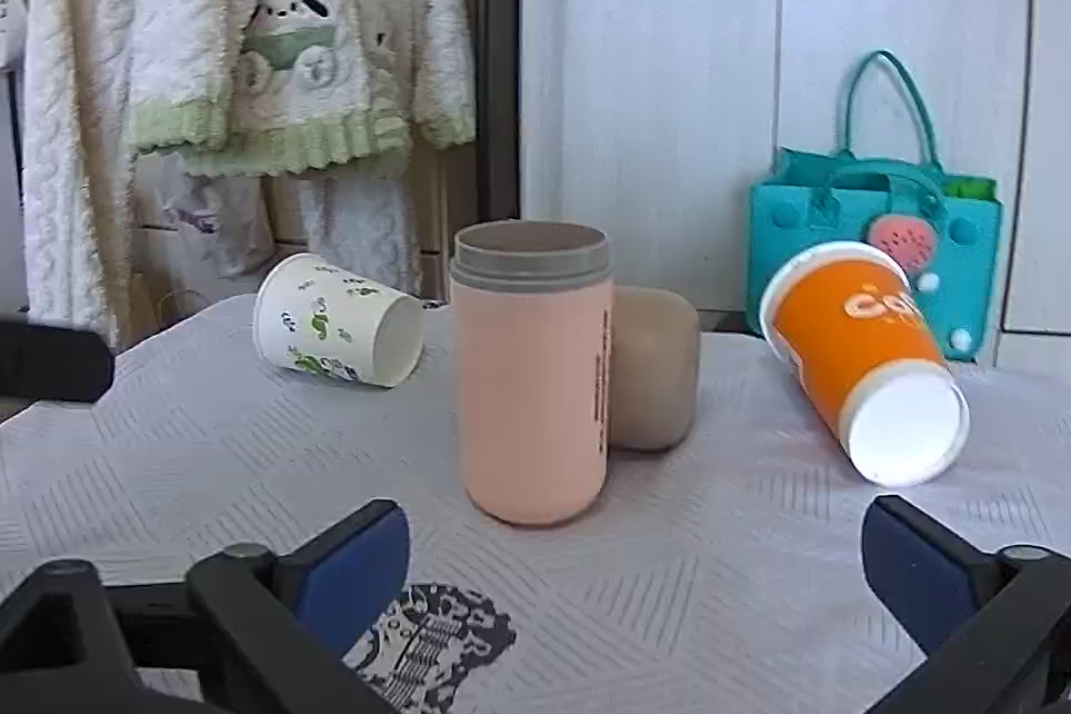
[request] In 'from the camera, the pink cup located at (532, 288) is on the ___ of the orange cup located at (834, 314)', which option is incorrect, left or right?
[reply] right
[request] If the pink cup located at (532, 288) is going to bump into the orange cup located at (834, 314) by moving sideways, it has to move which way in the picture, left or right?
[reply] right
